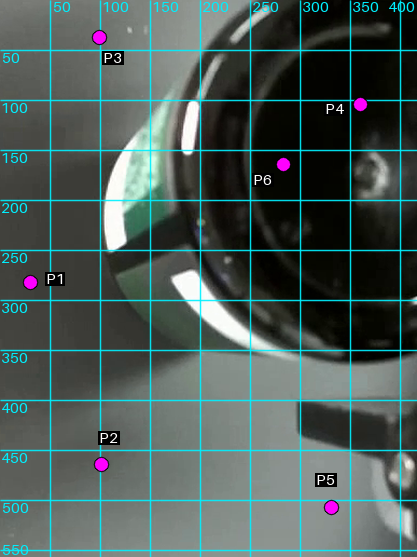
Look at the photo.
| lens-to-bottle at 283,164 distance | 14.1 centimetres. |
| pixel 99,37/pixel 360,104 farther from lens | Pixel 99,37. |
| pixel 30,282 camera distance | 22.6 centimetres. |
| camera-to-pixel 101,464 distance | 22.9 centimetres. |
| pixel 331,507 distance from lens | 24.9 centimetres. |
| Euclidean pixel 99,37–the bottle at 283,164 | 11.5 centimetres. |
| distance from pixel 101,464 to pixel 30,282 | 5.6 centimetres. |
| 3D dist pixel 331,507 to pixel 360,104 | 14.8 centimetres. |
